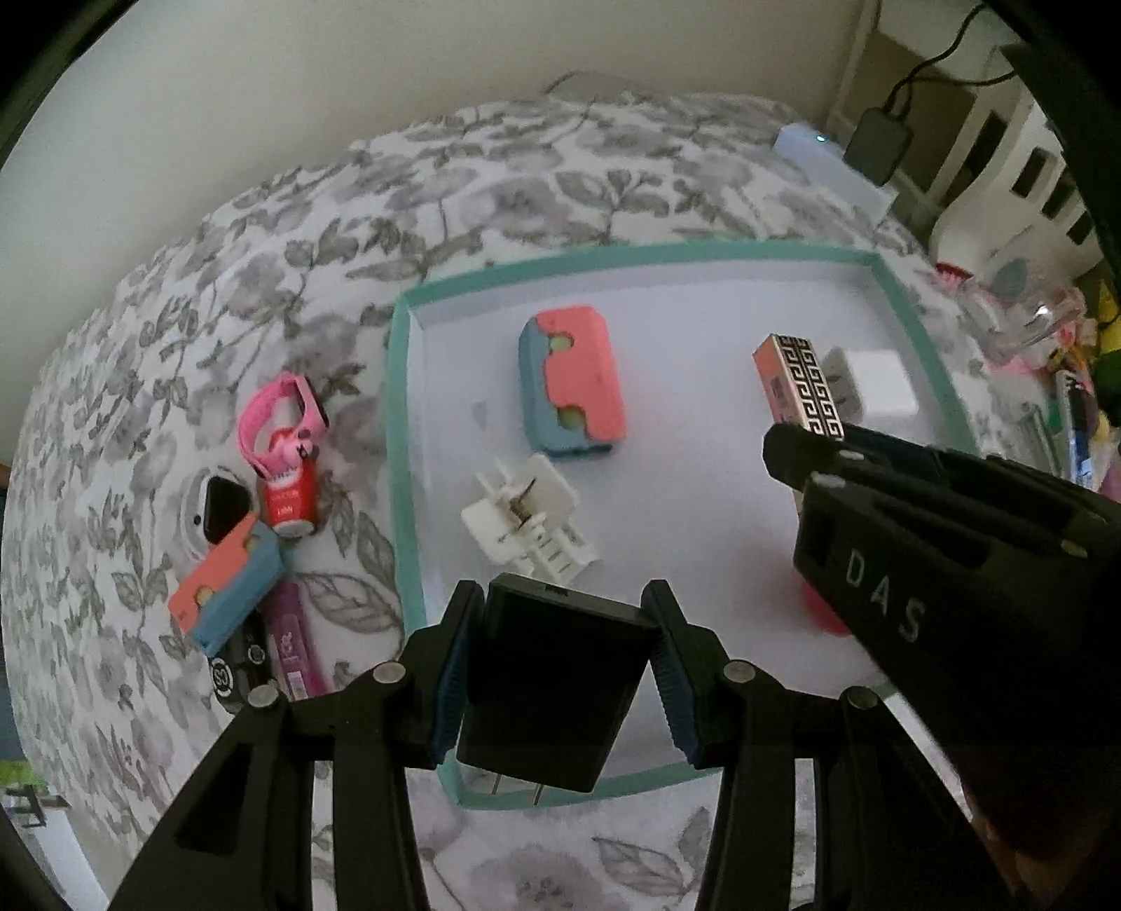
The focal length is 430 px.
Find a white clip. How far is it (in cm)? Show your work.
Position in the image: (523, 530)
Edge pixels: (498, 481), (573, 578)
Size in pixels = √((573 − 498)² + (578 − 481)²) = 123 px
Physical size ≈ 4.2 cm
Depth = focal length × physical size / size in pixels = 430 × 4.2 / 123 = 14.7 cm
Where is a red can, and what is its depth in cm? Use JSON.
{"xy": [289, 495], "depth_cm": 17.8}
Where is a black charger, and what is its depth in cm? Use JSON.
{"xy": [558, 659], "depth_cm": 9.1}
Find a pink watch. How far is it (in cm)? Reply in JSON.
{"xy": [293, 447], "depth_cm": 17.5}
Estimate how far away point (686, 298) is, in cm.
21.3
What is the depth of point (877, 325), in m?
0.207
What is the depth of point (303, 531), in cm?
18.6
